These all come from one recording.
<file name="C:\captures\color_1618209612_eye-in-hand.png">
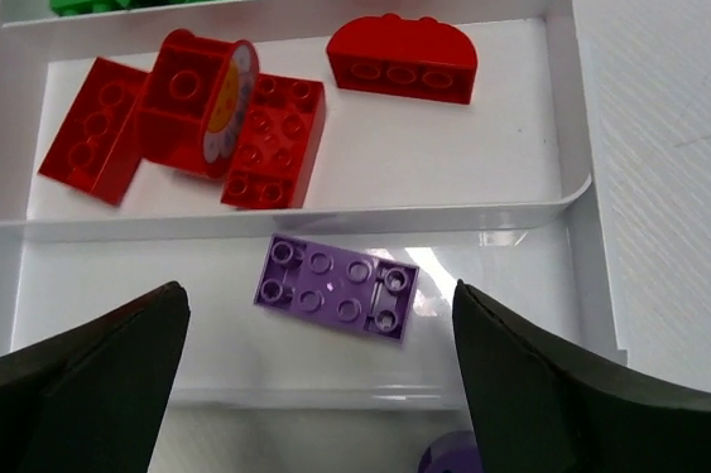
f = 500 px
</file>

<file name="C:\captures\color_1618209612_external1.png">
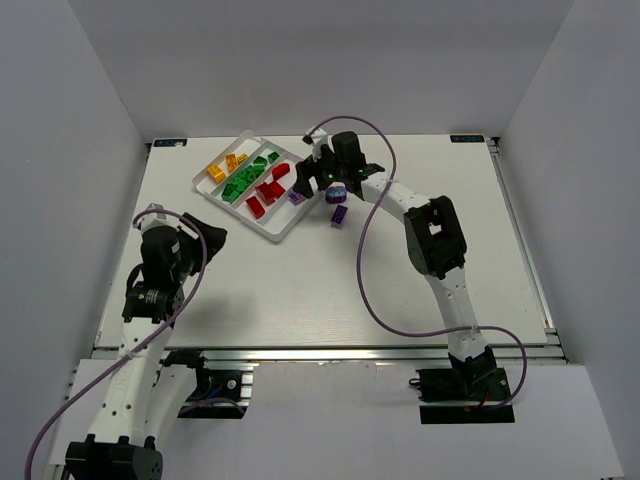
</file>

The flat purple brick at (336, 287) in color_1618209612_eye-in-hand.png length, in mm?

63

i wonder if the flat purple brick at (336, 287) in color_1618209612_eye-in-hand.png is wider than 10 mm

yes

